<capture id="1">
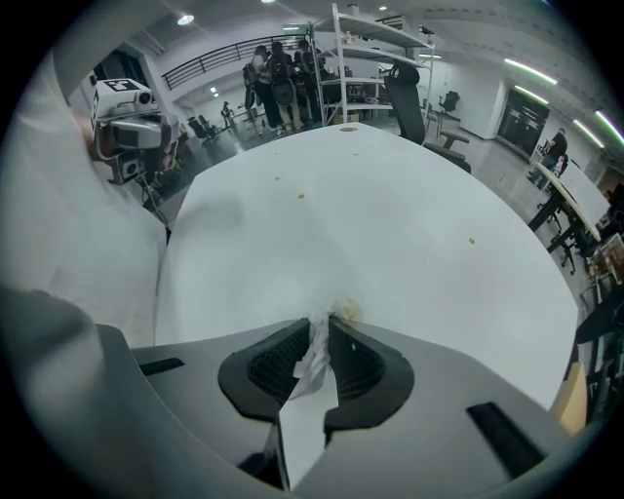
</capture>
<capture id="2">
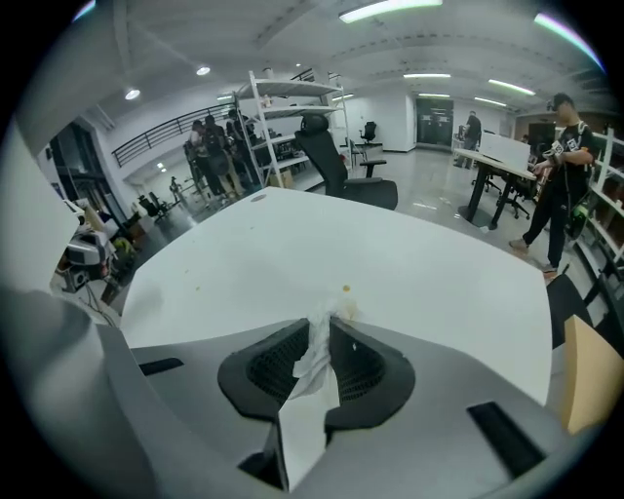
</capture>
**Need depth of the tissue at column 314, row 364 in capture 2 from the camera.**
around 9.2 cm

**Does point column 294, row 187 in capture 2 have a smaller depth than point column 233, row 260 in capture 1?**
no

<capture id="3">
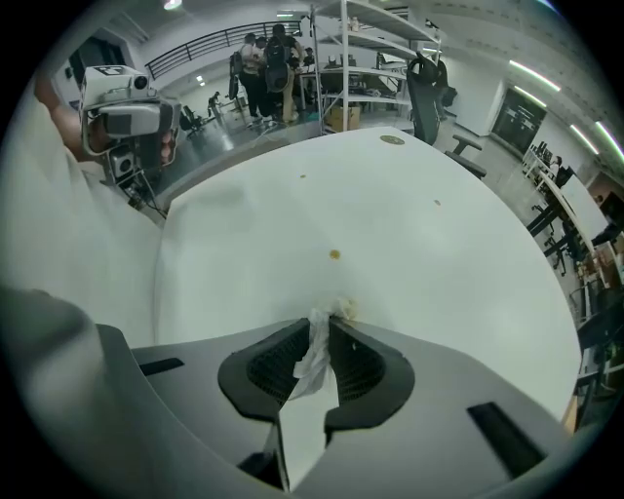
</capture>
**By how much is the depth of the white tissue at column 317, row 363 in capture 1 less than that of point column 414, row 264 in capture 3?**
3.5 cm

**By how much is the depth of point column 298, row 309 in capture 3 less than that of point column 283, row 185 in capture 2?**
193.7 cm

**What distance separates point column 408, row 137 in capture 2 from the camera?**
around 436.7 cm

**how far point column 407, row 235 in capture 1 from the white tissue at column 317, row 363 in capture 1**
around 15.1 cm

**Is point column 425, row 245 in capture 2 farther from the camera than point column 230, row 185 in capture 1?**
no

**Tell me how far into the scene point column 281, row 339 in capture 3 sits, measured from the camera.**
around 7.5 cm

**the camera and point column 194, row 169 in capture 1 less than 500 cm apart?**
yes

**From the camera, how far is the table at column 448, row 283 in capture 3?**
around 11.7 cm

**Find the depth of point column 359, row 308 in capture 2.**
around 14.0 cm

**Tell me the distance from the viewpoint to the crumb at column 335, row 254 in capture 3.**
around 14.4 cm

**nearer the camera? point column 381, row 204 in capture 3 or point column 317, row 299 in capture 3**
point column 317, row 299 in capture 3

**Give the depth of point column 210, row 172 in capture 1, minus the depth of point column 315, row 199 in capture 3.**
17.9 cm

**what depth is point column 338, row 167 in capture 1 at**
around 24.7 cm

